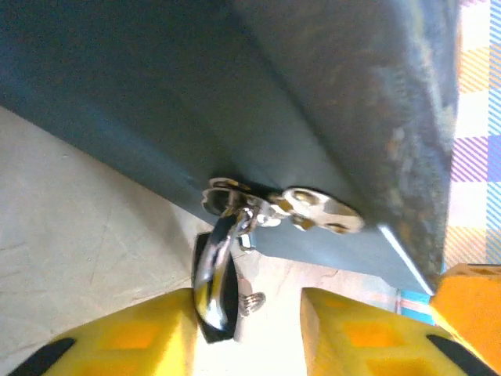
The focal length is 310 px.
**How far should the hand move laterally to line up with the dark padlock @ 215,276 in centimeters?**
0.8 cm left or so.

